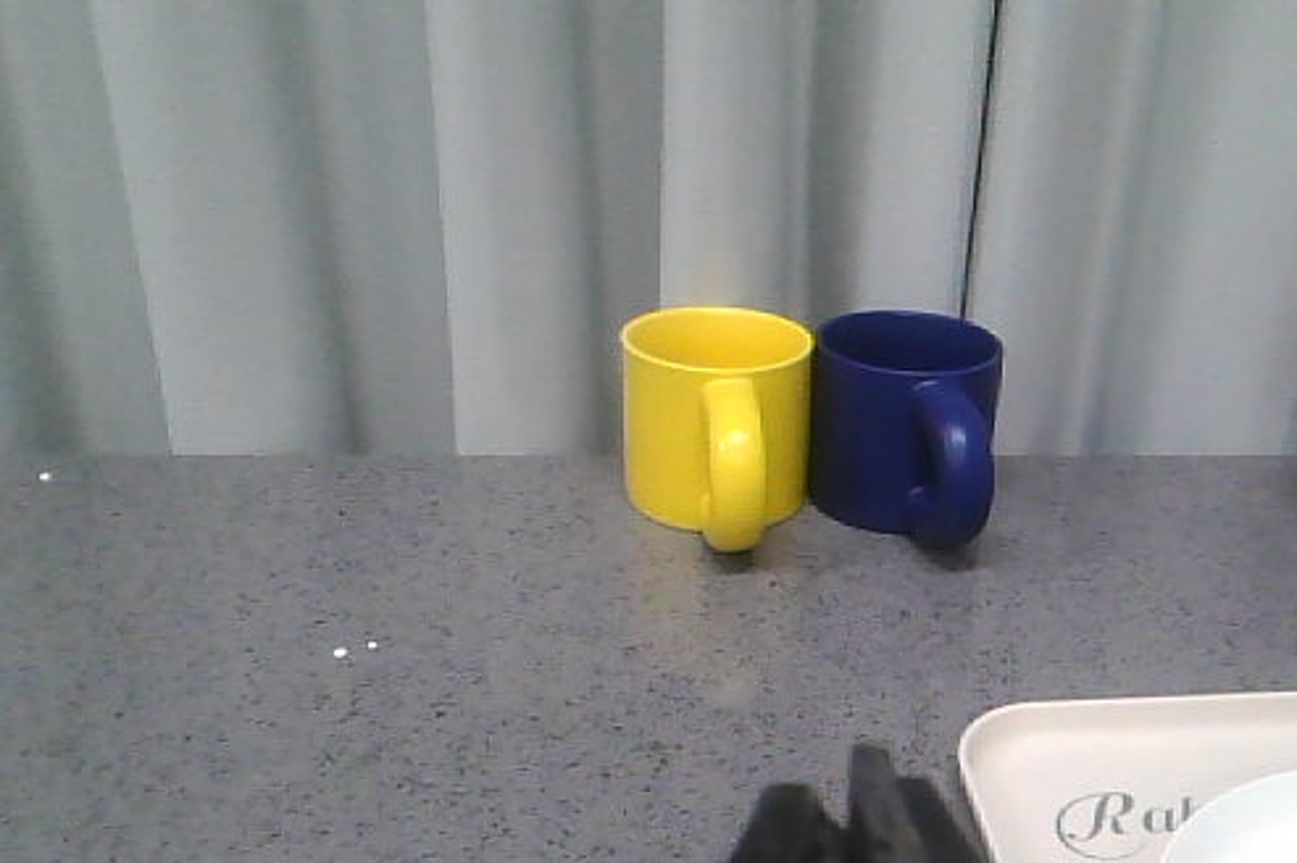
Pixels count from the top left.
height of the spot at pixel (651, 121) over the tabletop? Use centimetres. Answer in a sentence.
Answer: Its height is 16.0 centimetres.
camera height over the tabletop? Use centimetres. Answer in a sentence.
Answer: It's 27.5 centimetres up.
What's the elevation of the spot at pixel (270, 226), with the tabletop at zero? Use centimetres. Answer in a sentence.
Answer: Its height is 11.0 centimetres.
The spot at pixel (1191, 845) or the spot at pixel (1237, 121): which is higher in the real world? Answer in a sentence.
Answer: The spot at pixel (1237, 121) is higher.
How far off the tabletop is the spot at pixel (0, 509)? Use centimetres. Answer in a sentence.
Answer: Its height is 0.0 centimetres.
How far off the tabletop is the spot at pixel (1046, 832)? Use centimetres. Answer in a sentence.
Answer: Its height is 0.0 centimetres.
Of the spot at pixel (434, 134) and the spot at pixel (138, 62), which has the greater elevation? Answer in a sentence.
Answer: The spot at pixel (138, 62) is higher.
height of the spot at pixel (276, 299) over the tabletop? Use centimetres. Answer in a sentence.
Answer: It's 7.6 centimetres up.
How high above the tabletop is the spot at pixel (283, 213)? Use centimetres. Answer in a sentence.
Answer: Its height is 11.5 centimetres.
